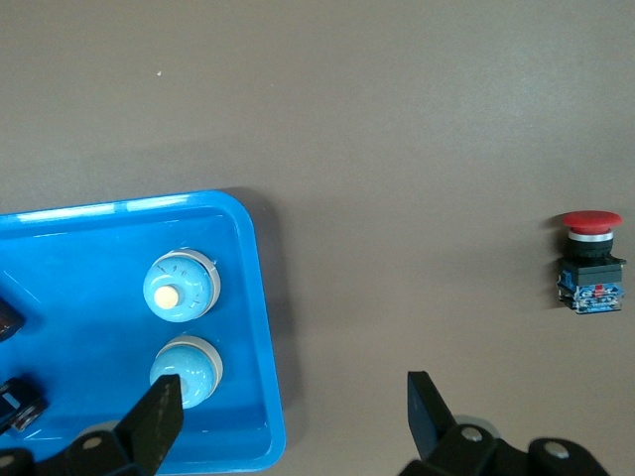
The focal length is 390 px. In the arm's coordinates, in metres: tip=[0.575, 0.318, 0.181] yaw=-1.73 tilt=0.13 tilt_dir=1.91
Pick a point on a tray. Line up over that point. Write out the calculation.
Tray: at (75, 263)
Spot straight below the gripper: (329, 269)
Gap right in the picture: about -0.240 m
Gap up in the picture: about 0.005 m
Picture right, in the arm's axes = (cos(yaw), sin(yaw)) = (cos(-1.73), sin(-1.73)) = (-0.159, -0.987)
Picture up, in the arm's axes = (-sin(yaw), cos(yaw)) = (0.987, -0.159)
Move = gap right * picture right + gap up * picture up = -0.240 * (-0.159, -0.987) + 0.005 * (0.987, -0.159) = (0.043, 0.236) m
Target = tip + move = (0.575, 0.318) + (0.043, 0.236) = (0.618, 0.554) m
Distance to move = sqrt(0.043^2 + 0.236^2) = 0.240 m
Lined up already (within 0.02 m)? 0.240 >= 0.02, so no
